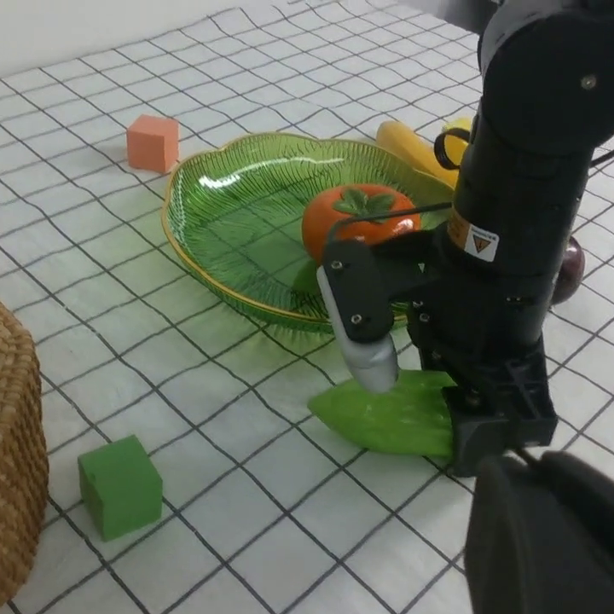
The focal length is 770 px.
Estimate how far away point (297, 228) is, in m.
0.671
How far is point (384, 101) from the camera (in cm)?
89.4
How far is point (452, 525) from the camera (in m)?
0.450
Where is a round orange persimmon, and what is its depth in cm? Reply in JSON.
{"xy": [348, 201], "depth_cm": 58.4}
